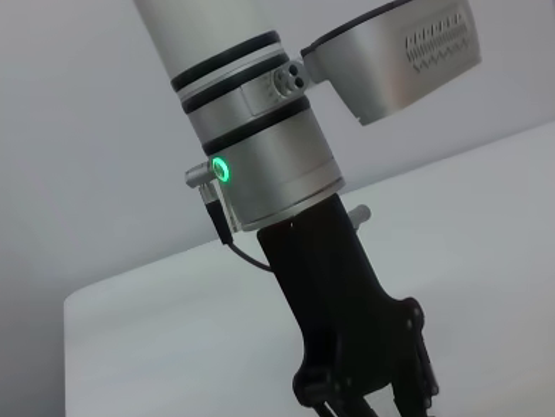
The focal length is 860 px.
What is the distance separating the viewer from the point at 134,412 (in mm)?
604

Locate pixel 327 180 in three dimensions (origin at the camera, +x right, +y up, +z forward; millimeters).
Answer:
(24, 13, 415)

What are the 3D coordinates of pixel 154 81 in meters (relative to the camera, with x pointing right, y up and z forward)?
(-0.129, 0.133, 0.896)

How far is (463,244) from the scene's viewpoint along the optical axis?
0.731 metres

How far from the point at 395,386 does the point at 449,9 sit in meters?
0.187

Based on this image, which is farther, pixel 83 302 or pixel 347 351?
pixel 83 302

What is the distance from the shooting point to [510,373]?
52.3 centimetres

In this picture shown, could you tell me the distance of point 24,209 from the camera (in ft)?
2.960

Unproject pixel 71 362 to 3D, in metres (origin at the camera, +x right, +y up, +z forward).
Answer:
(-0.175, -0.131, 0.721)

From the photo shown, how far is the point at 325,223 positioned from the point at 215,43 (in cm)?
10.0

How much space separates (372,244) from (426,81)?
0.395m

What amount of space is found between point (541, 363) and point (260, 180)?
22.8 centimetres

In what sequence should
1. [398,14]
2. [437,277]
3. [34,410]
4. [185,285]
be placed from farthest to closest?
[34,410] → [185,285] → [437,277] → [398,14]

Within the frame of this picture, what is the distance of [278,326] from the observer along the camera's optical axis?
2.214ft

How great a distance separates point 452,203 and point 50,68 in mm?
423

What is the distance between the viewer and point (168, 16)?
0.404 m

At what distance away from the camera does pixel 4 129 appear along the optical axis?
0.877 m

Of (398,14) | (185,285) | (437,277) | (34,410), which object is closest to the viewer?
(398,14)

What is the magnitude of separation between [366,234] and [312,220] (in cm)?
41.6

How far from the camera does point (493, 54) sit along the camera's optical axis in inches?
38.12

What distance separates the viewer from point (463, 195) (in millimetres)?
852

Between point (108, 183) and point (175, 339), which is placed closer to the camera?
point (175, 339)

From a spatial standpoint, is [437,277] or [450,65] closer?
[450,65]
